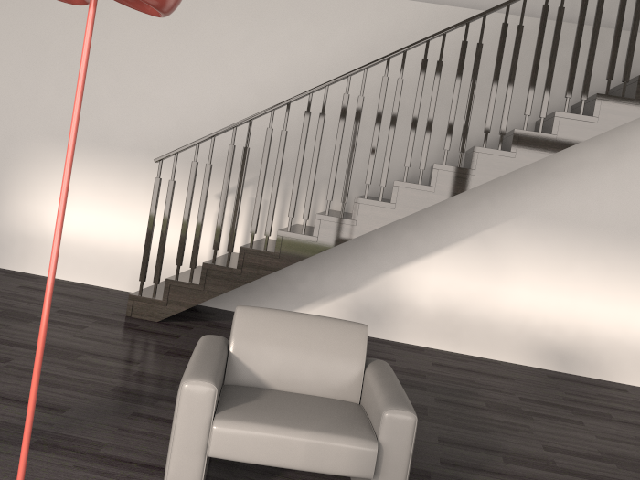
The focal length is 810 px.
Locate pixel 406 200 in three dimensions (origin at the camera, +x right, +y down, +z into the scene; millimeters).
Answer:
(661, -302, 6184)

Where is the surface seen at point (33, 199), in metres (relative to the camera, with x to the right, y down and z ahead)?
(-2.67, -0.38, 7.57)

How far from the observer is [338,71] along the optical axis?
715cm

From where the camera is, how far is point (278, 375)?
12.4ft

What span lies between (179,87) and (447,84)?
2.42 meters

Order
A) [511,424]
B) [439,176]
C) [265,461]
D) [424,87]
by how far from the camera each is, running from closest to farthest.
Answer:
[265,461], [511,424], [439,176], [424,87]

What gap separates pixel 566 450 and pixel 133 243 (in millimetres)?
4297

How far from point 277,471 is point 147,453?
1.97 ft

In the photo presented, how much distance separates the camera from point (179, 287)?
6.44m

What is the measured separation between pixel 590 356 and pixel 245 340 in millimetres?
4280

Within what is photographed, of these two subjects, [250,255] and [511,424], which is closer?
[511,424]

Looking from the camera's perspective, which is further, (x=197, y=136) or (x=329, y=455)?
(x=197, y=136)

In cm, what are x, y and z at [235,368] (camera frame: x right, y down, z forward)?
(-39, 59, 376)

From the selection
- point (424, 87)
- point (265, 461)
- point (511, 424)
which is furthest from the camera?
point (424, 87)

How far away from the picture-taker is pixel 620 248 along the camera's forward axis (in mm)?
6976

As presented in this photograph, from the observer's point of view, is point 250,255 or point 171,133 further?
point 171,133

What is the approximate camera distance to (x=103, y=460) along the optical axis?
3.61 meters

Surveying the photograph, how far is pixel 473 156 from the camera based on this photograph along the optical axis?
20.0 ft

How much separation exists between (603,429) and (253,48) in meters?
4.27

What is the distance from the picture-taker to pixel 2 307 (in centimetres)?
611

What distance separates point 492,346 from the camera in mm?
7166

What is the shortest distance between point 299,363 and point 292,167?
12.1ft

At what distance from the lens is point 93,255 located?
754cm
